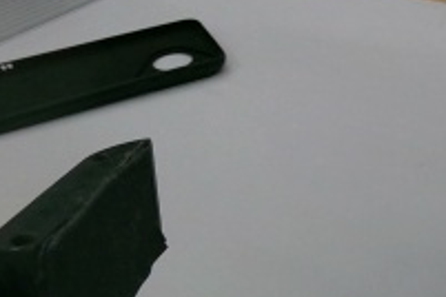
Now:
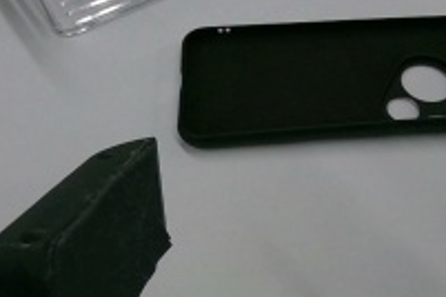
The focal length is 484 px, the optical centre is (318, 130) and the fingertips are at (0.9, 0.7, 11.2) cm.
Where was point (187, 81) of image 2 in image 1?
out of view
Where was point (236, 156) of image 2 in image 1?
[17, 132]
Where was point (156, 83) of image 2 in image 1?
out of view
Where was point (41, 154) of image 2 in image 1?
out of view
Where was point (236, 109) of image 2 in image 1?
[18, 107]
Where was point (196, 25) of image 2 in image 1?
out of view
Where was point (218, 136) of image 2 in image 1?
[1, 119]
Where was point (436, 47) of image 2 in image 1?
[178, 40]
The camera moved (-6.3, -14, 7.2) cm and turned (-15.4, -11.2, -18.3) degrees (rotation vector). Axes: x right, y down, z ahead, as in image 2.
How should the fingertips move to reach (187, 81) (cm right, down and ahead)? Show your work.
Match in image 1: out of view, so can't triangulate
Depth by eye ~ 25.6 cm
Right of the camera = (x - centre x) * depth / focal length = (187 - 318) * 25.6 / 484 = -6.9 cm
Down from the camera = (y - centre y) * depth / focal length = (81 - 130) * 25.6 / 484 = -2.6 cm
From the fingertips = (right, down, depth) - fingertips = (-6.9, -2.6, 25.6) - (0.9, 0.7, 11.2) = (-7.8, -3.3, 14.4) cm
If I closed now, would that point be between the fingertips? no
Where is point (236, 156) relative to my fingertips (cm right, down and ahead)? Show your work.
Match in image 1: (17, 132)
Lens distortion: small
With the camera's turn undone = (17, 132) rotated by (15.4, 11.2, 18.3) degrees = (155, -72)
Disparity in y = -72 - 156 = -228 px
Pixels from centre = -72 - 130 = -202 px
Depth = (focal length * move down - pixels from centre * move ahead) / disparity = (484 * (-14) - (-202) * 7.2) / (-228) = (-6776 - (-1454.4)) / (-228) = -5321.6 / (-228) = 23.3 cm
Right of the camera = (x - centre x) * depth / focal length = (236 - 318) * 23.3 / 484 = -3.9 cm
Down from the camera = (y - centre y) * depth / focal length = (156 - 130) * 23.3 / 484 = 1.3 cm
From the fingertips = (right, down, depth) - fingertips = (-3.9, 1.3, 23.3) - (0.9, 0.7, 11.2) = (-4.8, 0.6, 12.1) cm
If I closed now, would that point be between the fingertips? no
